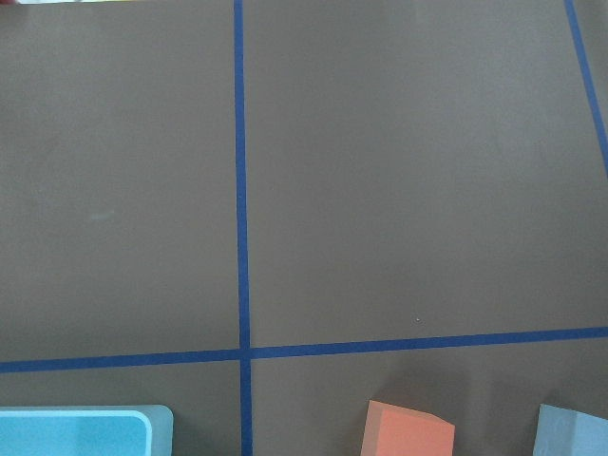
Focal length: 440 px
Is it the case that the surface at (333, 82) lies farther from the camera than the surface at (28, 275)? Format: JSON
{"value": true}
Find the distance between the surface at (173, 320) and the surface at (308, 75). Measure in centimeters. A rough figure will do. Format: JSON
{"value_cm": 30}
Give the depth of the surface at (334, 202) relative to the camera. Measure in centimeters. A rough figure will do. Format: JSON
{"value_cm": 46}
